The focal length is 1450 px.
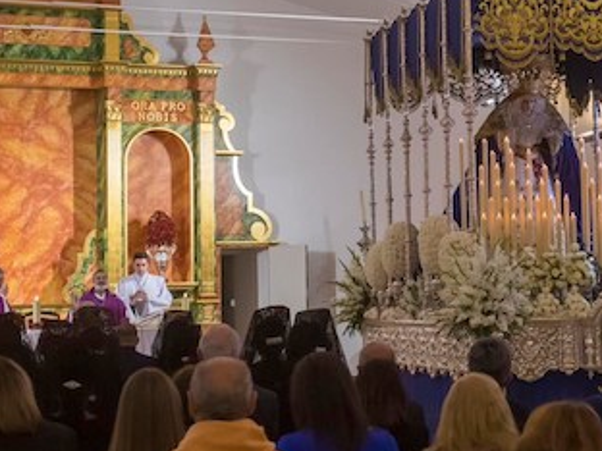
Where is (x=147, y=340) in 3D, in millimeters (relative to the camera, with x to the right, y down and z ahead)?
(-1862, 1399, 17755)

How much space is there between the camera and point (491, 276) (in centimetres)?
1068

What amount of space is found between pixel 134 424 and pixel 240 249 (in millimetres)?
15575

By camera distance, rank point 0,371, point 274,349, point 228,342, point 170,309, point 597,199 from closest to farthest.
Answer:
point 0,371, point 228,342, point 274,349, point 597,199, point 170,309

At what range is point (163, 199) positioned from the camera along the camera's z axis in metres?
20.3

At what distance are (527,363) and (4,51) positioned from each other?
35.9 ft

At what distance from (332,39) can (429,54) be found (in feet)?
27.3

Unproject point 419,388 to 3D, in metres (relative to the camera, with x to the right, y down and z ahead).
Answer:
(0.99, 1.37, 12.08)

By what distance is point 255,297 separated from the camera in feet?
66.9

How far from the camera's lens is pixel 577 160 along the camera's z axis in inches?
520

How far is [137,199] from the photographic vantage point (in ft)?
66.2

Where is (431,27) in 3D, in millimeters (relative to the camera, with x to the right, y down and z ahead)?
(1131, -1716, 12563)

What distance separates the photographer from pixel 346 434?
4.78m

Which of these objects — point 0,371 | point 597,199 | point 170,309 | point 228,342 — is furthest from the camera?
point 170,309

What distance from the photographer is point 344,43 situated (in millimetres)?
21001

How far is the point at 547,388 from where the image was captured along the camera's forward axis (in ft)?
36.2

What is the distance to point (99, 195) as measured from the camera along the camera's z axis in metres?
19.8

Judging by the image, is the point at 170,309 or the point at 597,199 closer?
the point at 597,199

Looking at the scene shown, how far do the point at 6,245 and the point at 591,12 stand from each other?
403 inches

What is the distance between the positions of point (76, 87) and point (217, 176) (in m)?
2.24

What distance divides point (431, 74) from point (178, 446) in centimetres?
877

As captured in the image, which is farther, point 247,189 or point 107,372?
point 247,189

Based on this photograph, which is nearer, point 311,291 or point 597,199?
point 597,199
